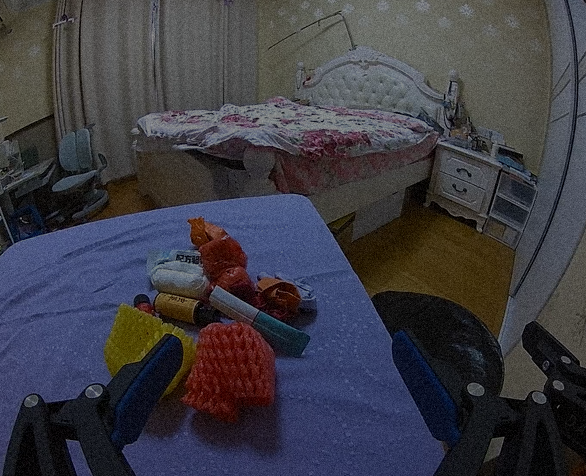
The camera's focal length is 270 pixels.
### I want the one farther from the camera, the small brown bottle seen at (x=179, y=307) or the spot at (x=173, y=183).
the spot at (x=173, y=183)

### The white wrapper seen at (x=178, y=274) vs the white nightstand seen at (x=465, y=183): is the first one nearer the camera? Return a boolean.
true

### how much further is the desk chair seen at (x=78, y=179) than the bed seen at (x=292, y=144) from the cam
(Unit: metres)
0.9 m

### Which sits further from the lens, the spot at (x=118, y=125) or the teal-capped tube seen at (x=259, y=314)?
the spot at (x=118, y=125)

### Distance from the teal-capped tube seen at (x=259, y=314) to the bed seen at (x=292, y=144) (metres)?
0.6 m

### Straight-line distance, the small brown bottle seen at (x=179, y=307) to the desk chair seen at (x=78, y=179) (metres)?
2.3 m

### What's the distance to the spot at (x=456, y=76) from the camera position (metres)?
1.6 m

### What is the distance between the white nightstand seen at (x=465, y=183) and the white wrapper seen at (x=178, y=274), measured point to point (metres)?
2.0 m

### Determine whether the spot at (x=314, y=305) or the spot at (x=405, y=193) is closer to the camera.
the spot at (x=314, y=305)

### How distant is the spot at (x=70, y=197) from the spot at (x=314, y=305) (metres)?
2.8 m

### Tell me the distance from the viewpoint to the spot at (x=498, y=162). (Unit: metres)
1.4 m

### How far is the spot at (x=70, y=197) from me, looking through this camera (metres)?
1.9 m

